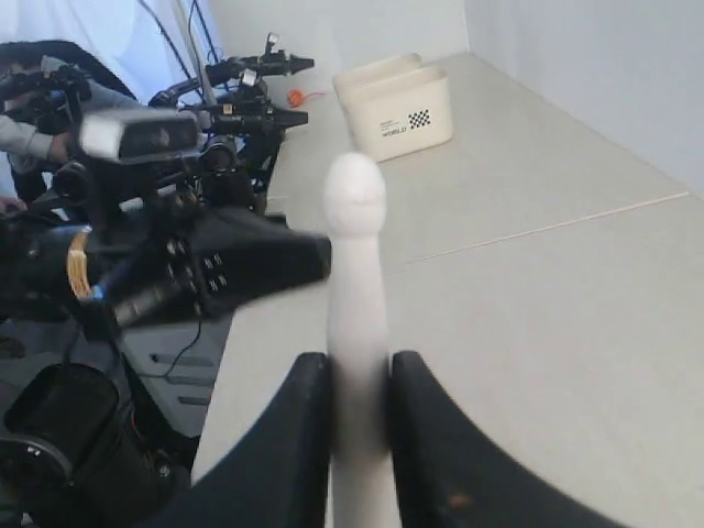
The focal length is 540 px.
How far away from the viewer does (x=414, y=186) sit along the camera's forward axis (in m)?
1.057

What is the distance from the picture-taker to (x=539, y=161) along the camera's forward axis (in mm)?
1007

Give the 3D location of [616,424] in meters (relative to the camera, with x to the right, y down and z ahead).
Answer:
(0.238, 0.163, 0.490)

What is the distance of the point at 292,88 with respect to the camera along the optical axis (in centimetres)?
199.7

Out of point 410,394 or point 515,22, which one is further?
point 515,22

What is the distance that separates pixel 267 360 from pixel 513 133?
2.457ft

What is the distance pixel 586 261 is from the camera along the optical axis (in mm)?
707

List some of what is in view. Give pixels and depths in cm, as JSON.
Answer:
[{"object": "cream box", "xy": [396, 105], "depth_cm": 118.7}, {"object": "small checkerboard marker", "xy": [418, 118], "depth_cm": 119.6}]

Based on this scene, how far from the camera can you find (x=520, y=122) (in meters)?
1.205

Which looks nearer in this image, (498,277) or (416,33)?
(498,277)

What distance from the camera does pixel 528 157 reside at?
1.035m

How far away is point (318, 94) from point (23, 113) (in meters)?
0.946

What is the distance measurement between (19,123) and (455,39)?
1423 mm

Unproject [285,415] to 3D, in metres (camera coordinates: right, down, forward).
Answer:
(-0.011, 0.028, 0.089)

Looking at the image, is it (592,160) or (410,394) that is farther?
(592,160)

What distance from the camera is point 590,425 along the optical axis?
1.627ft

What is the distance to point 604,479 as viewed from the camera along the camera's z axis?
449mm

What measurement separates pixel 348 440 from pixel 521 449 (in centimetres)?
44.1
